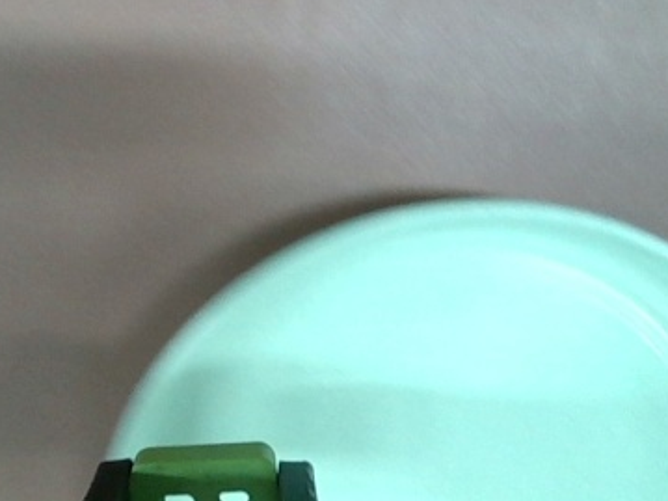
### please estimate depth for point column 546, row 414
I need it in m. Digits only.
0.217

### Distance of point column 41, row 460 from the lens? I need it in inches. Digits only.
8.2

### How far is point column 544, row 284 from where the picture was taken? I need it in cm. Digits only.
20.5

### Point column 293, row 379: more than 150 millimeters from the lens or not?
Yes

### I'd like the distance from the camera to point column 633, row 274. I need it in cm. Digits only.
19.9

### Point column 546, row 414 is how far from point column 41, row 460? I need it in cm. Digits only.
15.0

